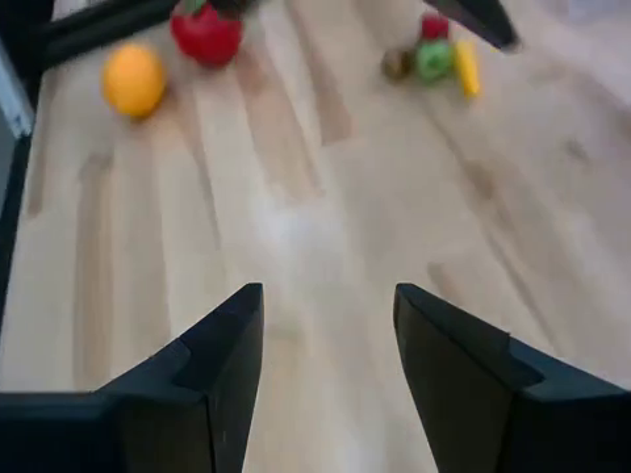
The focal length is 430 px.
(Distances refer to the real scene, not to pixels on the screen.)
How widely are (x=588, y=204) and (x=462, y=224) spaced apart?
0.08 metres

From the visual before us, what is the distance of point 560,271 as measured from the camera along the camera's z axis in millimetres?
260

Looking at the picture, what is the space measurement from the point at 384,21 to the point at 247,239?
10.29 inches

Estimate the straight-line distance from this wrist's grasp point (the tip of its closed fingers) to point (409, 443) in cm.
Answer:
15.8

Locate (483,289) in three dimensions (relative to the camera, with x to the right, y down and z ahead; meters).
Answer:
(0.102, 0.032, 0.264)

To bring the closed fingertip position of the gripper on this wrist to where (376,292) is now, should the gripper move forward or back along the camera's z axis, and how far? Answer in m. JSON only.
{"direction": "forward", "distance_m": 0.168}

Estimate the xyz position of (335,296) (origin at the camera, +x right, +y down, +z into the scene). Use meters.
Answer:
(0.013, 0.039, 0.282)

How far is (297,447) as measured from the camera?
240mm

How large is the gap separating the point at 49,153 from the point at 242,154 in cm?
22.0

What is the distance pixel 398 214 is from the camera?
0.996 feet

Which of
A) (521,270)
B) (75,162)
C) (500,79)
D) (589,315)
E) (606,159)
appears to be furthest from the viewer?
(75,162)

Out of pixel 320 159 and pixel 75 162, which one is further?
pixel 75 162

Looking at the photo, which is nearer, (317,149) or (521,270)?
(521,270)

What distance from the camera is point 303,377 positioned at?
0.26m

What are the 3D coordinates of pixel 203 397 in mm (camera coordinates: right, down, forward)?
(-15, 21, 56)

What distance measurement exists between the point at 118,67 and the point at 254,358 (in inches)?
15.19

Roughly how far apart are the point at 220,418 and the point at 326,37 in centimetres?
42.7

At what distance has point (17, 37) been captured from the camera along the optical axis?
0.48m

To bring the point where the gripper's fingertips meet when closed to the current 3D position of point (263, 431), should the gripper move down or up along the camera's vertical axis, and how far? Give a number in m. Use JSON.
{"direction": "down", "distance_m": 0.096}

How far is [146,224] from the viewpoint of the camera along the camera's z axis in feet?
1.14

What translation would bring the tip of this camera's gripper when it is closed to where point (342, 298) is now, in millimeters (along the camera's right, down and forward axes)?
(11, 23, 171)

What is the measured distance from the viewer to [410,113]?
349 mm

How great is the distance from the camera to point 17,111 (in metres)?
0.45

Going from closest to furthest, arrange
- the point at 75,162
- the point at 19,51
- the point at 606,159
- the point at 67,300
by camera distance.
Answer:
the point at 606,159 < the point at 67,300 < the point at 75,162 < the point at 19,51

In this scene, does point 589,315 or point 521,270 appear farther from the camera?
point 521,270

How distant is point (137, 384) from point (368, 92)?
352 mm

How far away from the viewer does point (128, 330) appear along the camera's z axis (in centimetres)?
30.1
